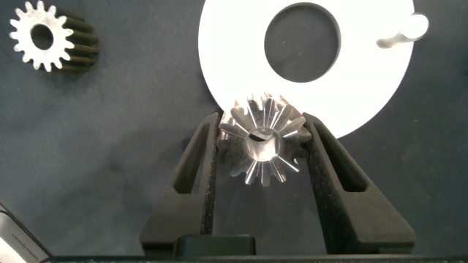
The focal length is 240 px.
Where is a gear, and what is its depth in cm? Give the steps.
Position in the image: (264, 134)
Edge pixels: (221, 152), (305, 129)
Span in pixels = √((305 − 221)² + (152 − 129)²) = 87 px
Actual span ≈ 3.9 cm
Distance = focal length × actual span / span in pixels = 240 × 3.9 / 87 = 10.8 cm
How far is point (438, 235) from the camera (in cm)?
18.2
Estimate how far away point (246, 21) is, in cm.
15.1
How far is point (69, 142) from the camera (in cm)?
19.1
